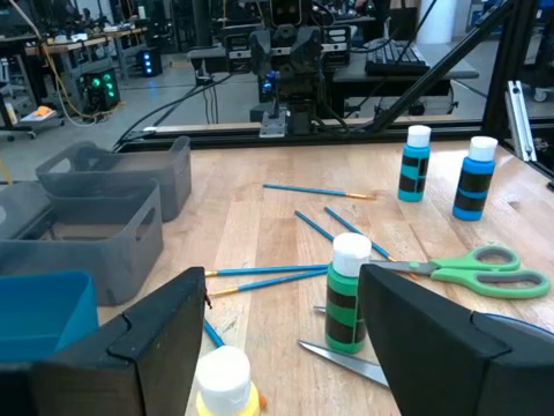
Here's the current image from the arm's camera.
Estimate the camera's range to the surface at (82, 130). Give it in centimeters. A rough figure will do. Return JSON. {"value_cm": 381}
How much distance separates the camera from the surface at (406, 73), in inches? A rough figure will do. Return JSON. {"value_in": 38}
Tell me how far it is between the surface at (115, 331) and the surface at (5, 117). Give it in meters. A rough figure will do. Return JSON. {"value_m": 4.58}
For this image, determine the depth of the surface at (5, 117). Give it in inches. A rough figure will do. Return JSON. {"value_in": 141}
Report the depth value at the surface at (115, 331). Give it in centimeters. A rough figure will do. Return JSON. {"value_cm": 6}
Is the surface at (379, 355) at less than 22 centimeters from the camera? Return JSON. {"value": true}
